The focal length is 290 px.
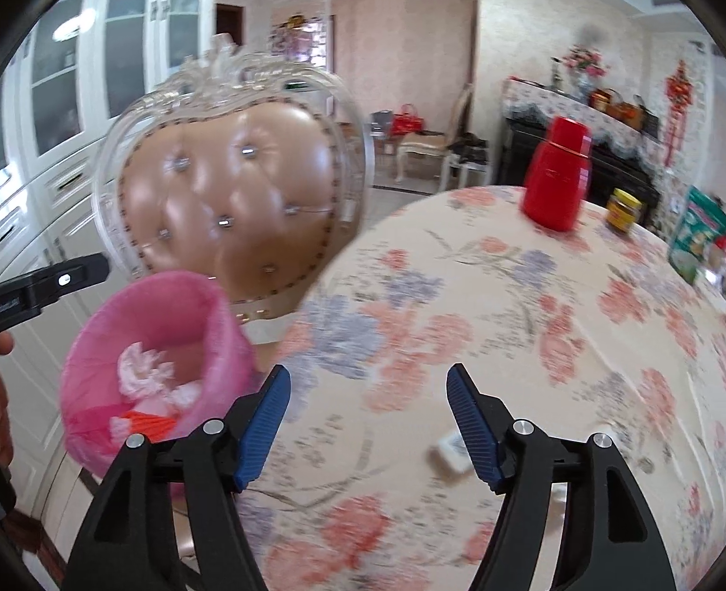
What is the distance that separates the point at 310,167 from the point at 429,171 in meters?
2.770

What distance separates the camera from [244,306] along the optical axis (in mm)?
590

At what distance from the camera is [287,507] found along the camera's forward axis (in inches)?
6.34

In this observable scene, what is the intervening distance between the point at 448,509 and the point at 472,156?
2.345 m

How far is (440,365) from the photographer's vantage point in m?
0.260

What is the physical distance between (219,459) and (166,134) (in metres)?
0.538

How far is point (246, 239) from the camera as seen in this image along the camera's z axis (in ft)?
1.556

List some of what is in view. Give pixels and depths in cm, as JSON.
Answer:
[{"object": "bench", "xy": [460, 317], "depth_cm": 30.6}, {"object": "red flask", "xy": [556, 177], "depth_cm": 43.1}]

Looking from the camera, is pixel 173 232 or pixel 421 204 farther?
pixel 421 204

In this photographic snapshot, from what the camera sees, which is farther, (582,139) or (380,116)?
(380,116)

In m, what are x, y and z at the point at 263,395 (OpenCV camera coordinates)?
(-0.034, 0.035, 0.091)

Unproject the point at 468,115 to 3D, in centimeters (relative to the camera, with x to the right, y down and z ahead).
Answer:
(94.7, -163.6, 211.0)

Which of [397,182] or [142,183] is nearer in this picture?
[142,183]

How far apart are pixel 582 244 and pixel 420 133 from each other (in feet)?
9.640

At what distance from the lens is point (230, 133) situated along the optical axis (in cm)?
38.6

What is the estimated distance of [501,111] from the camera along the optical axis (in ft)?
6.220

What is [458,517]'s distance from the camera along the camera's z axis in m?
0.155

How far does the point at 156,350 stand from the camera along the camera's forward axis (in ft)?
1.098
